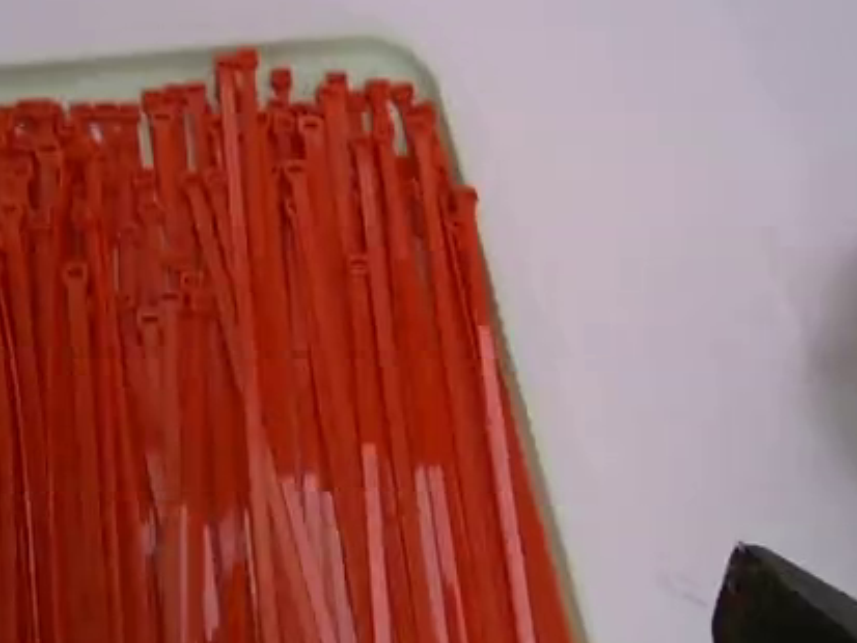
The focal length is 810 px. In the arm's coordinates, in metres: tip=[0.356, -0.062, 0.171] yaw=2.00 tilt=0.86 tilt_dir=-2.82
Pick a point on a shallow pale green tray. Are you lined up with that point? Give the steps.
Shallow pale green tray: pixel (102, 65)
Going straight down, the gripper lands at: (261, 621)
Error right in the image ≈ -0.072 m
Error up in the image ≈ 0.215 m
Image right, in the arm's axes = (cos(yaw), sin(yaw)) = (cos(2.00), sin(2.00)) = (-0.416, 0.909)
Image up, in the arm's axes = (-sin(yaw), cos(yaw)) = (-0.909, -0.416)
Move = error right * image right + error up * image up = -0.072 * (-0.416, 0.909) + 0.215 * (-0.909, -0.416) = (-0.165, -0.155) m
New position = tip + move = (0.356, -0.062) + (-0.165, -0.155) = (0.191, -0.217) m
Length of the move = sqrt((-0.165)^2 + (-0.155)^2) = 0.226 m
Lined up (within 0.02 m)? 0.226 >= 0.02, so no
